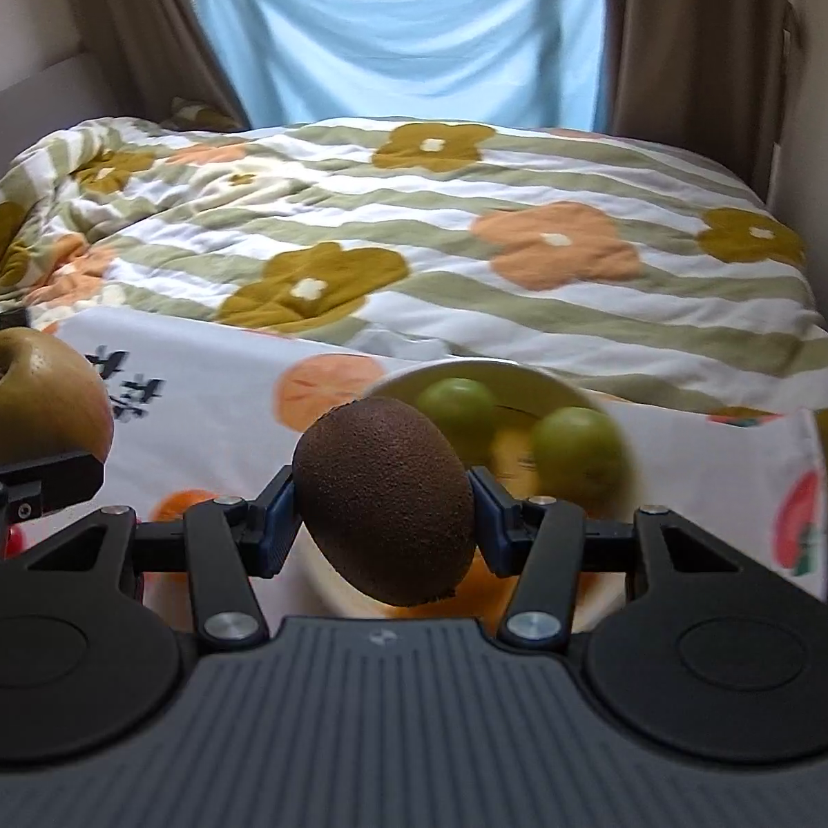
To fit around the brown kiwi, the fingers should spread 42 mm.
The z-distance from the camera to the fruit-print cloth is 394 mm.
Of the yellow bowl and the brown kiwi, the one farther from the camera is the yellow bowl.
